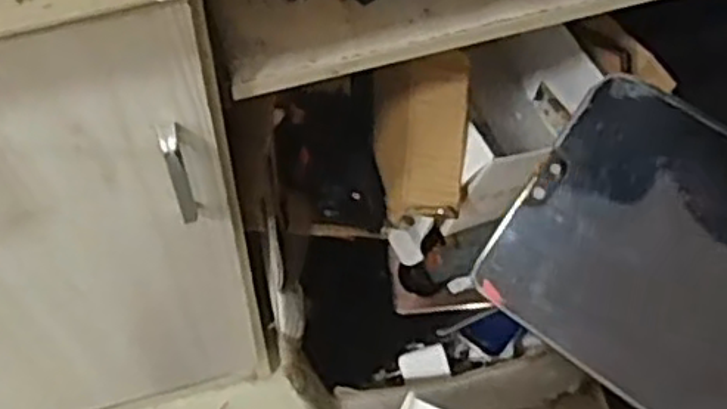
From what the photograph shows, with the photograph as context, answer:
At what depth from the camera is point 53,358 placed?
728 mm

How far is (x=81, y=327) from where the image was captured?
2.275 ft

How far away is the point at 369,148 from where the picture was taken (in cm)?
80.1

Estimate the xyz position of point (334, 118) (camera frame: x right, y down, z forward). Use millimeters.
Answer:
(-29, -82, 800)

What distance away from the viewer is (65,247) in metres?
0.58

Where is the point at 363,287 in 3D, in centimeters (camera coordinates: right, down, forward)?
(-0.3, 7.4, 82.0)

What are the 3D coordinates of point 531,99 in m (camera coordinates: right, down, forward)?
(0.173, -0.112, 0.902)

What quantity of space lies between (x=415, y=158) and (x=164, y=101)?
31.0 cm

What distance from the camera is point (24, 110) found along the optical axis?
43.9 centimetres

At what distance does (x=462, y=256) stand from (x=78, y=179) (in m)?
0.43

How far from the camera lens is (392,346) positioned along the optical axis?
81.2 cm

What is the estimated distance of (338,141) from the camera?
0.80 m

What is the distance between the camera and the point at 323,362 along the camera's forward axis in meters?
0.81

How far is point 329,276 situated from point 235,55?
0.34 meters

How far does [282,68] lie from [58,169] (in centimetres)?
14.9

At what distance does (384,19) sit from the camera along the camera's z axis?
0.55 metres

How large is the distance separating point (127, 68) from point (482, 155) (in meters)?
0.36
